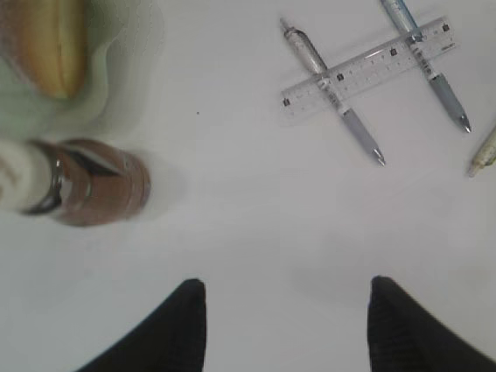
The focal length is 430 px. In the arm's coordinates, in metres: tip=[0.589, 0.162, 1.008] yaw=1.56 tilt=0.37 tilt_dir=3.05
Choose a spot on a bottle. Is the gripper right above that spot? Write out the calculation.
Bottle: at (84, 183)
Spot straight below the gripper: (275, 233)
Gap right in the image ~ -0.108 m
Gap up in the image ~ 0.038 m
Image right, in the arm's axes = (cos(yaw), sin(yaw)) = (cos(1.56), sin(1.56)) = (0.011, 1.000)
Image up, in the arm's axes = (-sin(yaw), cos(yaw)) = (-1.000, 0.011)
Move = gap right * image right + gap up * image up = -0.108 * (0.011, 1.000) + 0.038 * (-1.000, 0.011) = (-0.039, -0.108) m
Target = tip + move = (0.589, 0.162) + (-0.039, -0.108) = (0.550, 0.054) m
Length of the move = sqrt((-0.039)**2 + (-0.108)**2) = 0.115 m
Lined up (within 0.02 m)? 0.115 >= 0.02, so no
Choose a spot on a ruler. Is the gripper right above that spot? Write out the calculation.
Ruler: at (364, 72)
Spot straight below the gripper: (275, 233)
Gap right in the image ~ 0.074 m
Gap up in the image ~ 0.136 m
Image right, in the arm's axes = (cos(yaw), sin(yaw)) = (cos(1.56), sin(1.56)) = (0.011, 1.000)
Image up, in the arm's axes = (-sin(yaw), cos(yaw)) = (-1.000, 0.011)
Move = gap right * image right + gap up * image up = 0.074 * (0.011, 1.000) + 0.136 * (-1.000, 0.011) = (-0.135, 0.075) m
Target = tip + move = (0.589, 0.162) + (-0.135, 0.075) = (0.454, 0.237) m
Length of the move = sqrt((-0.135)**2 + 0.075**2) = 0.154 m
Lined up (within 0.02 m)? 0.154 >= 0.02, so no
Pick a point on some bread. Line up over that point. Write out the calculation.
Bread: at (47, 31)
Spot straight below the gripper: (275, 233)
Gap right in the image ~ -0.159 m
Gap up in the image ~ 0.143 m
Image right, in the arm's axes = (cos(yaw), sin(yaw)) = (cos(1.56), sin(1.56)) = (0.011, 1.000)
Image up, in the arm's axes = (-sin(yaw), cos(yaw)) = (-1.000, 0.011)
Move = gap right * image right + gap up * image up = -0.159 * (0.011, 1.000) + 0.143 * (-1.000, 0.011) = (-0.145, -0.157) m
Target = tip + move = (0.589, 0.162) + (-0.145, -0.157) = (0.444, 0.005) m
Length of the move = sqrt((-0.145)**2 + (-0.157)**2) = 0.214 m
Lined up before moving (within 0.02 m)? 0.214 >= 0.02, so no
